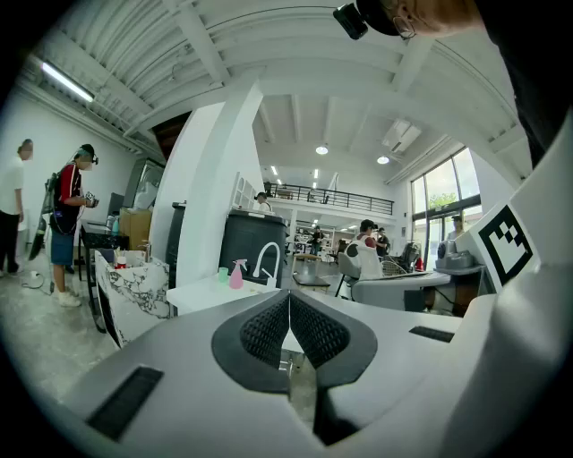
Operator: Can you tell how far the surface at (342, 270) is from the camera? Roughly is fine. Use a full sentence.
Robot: From the lens, the surface at (342, 270) is about 176 cm away.
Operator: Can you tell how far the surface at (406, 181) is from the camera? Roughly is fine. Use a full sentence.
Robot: From the lens, the surface at (406, 181) is about 501 cm away.
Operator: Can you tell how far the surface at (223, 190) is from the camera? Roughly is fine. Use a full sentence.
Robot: From the lens, the surface at (223, 190) is about 94 cm away.
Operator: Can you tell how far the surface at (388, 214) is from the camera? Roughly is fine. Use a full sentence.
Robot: From the lens, the surface at (388, 214) is about 603 cm away.
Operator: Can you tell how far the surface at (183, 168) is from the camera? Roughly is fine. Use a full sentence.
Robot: From the lens, the surface at (183, 168) is about 137 cm away.
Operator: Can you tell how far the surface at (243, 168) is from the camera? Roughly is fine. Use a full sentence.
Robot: From the lens, the surface at (243, 168) is about 248 cm away.
